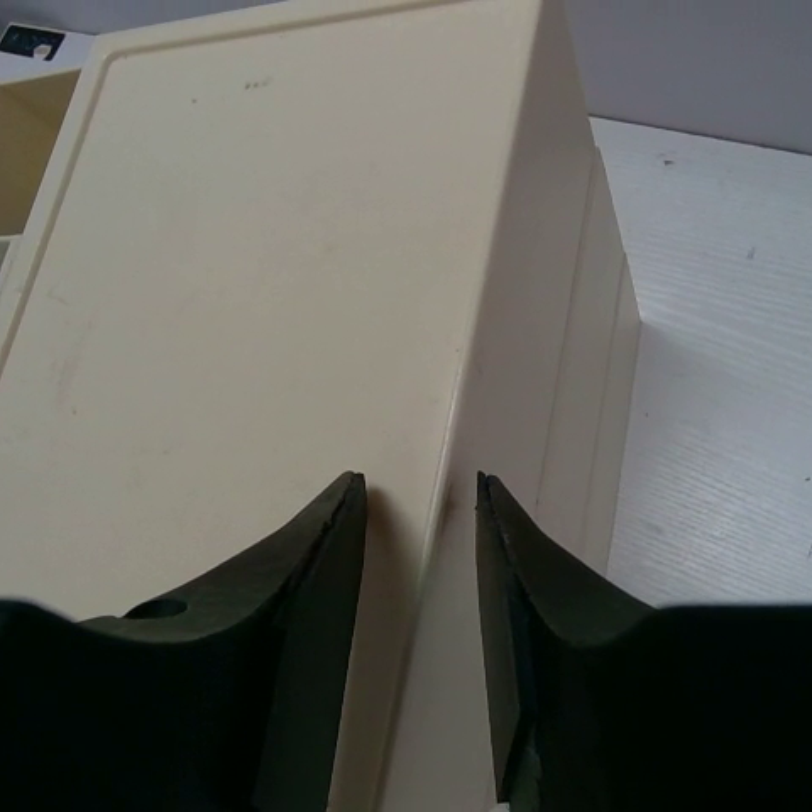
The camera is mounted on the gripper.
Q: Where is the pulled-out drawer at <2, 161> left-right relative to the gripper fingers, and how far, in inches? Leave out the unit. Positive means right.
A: -7.0
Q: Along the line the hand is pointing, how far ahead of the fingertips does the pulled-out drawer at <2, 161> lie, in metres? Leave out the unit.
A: 0.167
